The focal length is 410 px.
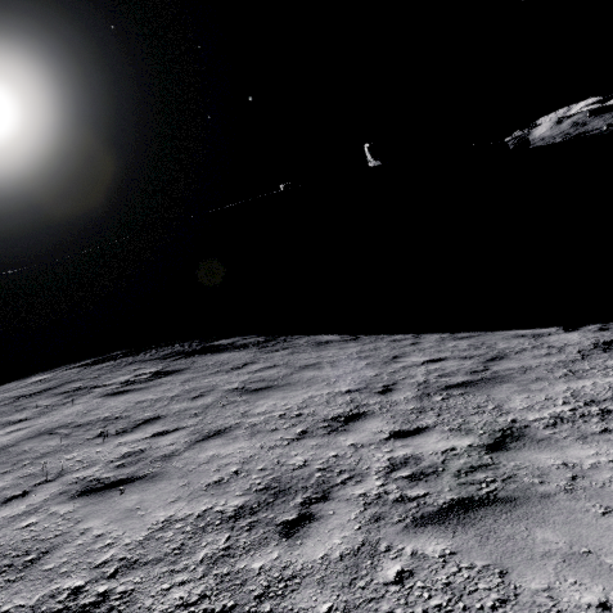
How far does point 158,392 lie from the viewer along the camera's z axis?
987cm

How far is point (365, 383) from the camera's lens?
835 cm

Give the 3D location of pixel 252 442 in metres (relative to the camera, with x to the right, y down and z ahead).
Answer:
(-0.82, 2.04, 5.97)

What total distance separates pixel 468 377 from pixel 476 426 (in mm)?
2468

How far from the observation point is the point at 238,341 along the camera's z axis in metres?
15.4

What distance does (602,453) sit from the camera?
443 cm

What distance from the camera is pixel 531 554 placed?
305cm

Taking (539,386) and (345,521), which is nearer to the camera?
(345,521)

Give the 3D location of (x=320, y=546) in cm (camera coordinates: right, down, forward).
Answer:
(10, 202, 340)

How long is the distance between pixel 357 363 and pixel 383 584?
733cm

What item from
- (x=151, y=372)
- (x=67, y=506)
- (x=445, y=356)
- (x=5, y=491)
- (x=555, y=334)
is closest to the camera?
(x=67, y=506)

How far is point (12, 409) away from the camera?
10779 millimetres

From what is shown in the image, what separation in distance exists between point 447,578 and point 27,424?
9.54 m

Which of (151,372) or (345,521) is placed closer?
(345,521)

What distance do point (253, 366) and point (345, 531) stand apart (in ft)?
25.9

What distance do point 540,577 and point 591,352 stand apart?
272 inches

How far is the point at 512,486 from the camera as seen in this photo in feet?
13.1

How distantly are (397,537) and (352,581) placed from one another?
2.02 feet

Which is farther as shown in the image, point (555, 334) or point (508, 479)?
point (555, 334)

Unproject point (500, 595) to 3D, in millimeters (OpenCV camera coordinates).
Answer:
(1226, 1863, 2698)

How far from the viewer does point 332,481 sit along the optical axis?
4535 mm

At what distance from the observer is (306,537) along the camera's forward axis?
354 cm

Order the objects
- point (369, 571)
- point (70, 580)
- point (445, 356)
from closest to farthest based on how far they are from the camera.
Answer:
point (369, 571) → point (70, 580) → point (445, 356)
